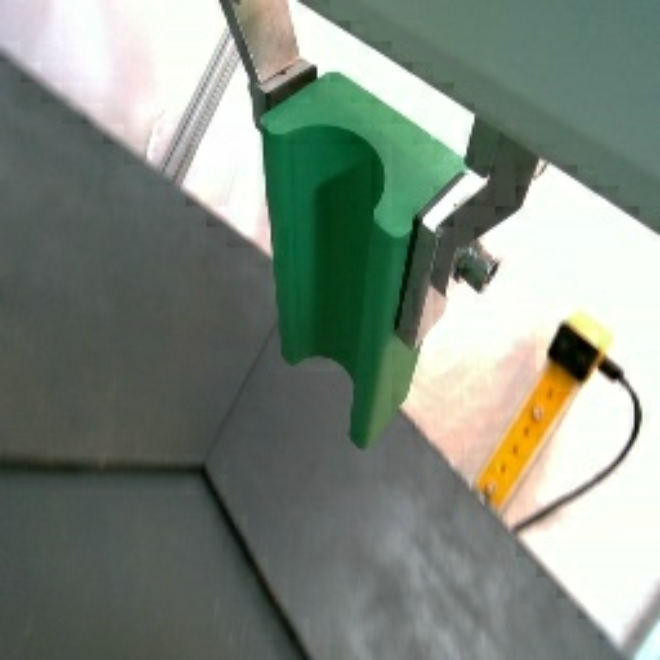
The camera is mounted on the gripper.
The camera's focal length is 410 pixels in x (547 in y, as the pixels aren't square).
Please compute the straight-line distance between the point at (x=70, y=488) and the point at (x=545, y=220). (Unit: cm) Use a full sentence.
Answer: The 3D distance between the point at (x=70, y=488) and the point at (x=545, y=220) comes to 54 cm.
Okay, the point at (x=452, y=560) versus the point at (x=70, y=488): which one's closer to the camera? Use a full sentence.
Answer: Between the point at (x=452, y=560) and the point at (x=70, y=488), the one that comes first in depth is the point at (x=70, y=488).
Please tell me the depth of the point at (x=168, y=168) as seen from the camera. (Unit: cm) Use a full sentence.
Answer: Looking through the camera, the point at (x=168, y=168) is about 85 cm away.
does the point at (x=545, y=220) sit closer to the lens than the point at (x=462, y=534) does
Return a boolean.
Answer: False
